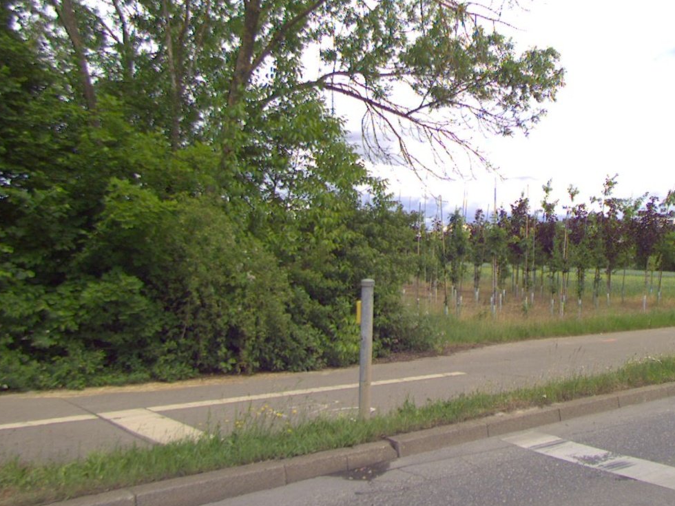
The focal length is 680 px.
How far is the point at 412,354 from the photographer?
12.8m

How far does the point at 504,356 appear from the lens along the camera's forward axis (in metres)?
12.8

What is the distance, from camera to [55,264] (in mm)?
10086

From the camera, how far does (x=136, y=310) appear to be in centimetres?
980

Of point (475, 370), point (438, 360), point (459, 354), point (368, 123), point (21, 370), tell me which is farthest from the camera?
point (368, 123)

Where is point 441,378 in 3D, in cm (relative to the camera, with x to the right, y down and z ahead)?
(151, 176, 983)

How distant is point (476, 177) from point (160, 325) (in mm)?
7871

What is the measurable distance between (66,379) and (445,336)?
827cm

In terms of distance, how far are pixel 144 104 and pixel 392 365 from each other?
6315mm

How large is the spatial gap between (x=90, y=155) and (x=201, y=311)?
8.38 ft

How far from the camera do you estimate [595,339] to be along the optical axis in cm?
1626

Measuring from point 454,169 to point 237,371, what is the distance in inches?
286

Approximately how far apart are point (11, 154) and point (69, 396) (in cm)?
344

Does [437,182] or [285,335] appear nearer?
[285,335]

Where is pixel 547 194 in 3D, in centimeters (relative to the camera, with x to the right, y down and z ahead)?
(1160, -314, 3679)

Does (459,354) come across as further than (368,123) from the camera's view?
No

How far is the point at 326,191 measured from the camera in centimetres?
1345

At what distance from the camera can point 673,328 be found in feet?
64.1

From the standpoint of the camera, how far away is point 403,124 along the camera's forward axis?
55.4 ft

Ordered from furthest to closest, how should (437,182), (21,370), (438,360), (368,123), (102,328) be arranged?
(368,123) → (437,182) → (438,360) → (102,328) → (21,370)

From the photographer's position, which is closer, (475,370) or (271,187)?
(475,370)

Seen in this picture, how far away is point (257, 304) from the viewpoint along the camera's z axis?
33.9 feet

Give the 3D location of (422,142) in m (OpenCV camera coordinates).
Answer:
(2.20, -2.72, 17.37)
